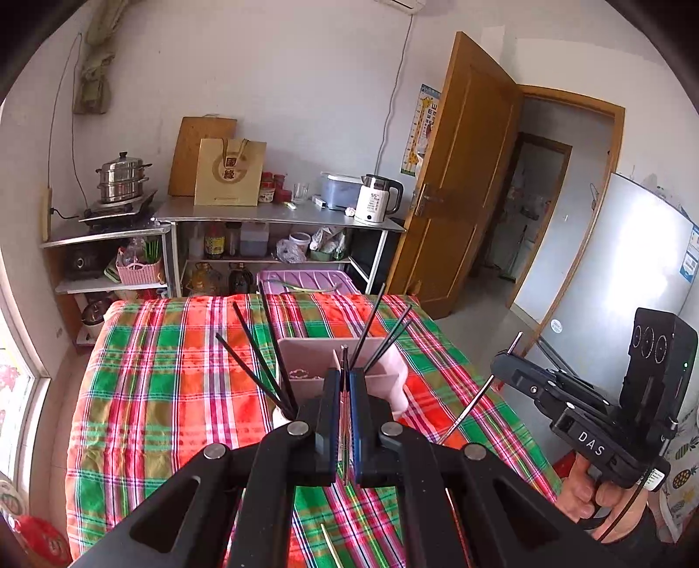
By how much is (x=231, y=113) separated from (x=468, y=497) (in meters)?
1.60

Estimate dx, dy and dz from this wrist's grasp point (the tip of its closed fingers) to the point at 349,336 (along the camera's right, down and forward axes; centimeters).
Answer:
(0.7, 2.9, 42.6)

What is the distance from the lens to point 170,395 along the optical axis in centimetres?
32.8

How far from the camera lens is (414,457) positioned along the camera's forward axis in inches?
2.55

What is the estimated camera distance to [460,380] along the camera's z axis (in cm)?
50.6

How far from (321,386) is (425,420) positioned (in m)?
0.22

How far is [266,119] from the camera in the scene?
45.35 inches

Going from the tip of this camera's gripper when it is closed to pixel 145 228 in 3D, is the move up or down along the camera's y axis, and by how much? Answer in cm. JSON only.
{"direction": "up", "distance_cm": 34.1}

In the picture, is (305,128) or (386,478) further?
(305,128)

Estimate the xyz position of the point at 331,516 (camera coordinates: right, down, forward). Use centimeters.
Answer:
(-1.8, 25.6, 25.2)

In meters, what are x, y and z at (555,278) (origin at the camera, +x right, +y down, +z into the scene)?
(2.148, -0.280, 2.143)

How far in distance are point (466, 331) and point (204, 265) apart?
2.00 m

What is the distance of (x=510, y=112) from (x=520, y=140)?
165.6cm

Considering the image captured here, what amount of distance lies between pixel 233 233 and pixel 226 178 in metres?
0.36

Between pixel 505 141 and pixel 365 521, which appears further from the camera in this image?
pixel 505 141

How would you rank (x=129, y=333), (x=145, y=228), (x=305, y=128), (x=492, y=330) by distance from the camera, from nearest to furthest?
1. (x=129, y=333)
2. (x=145, y=228)
3. (x=305, y=128)
4. (x=492, y=330)

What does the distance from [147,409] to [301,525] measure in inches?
10.51

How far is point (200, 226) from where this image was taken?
1196mm

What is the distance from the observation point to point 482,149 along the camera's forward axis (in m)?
1.27

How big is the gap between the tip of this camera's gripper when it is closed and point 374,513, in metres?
0.27

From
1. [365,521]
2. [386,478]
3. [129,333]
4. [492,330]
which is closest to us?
[386,478]

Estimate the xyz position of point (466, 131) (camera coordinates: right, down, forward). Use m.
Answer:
(0.664, -0.966, 1.147)

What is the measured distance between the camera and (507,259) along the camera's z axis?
137.72 inches

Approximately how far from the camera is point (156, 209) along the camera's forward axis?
969mm

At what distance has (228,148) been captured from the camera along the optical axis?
0.95 meters

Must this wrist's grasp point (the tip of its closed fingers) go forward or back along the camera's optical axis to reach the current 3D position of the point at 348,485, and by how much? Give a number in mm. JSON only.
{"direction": "forward", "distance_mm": 162}

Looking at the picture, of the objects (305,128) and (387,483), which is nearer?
(387,483)
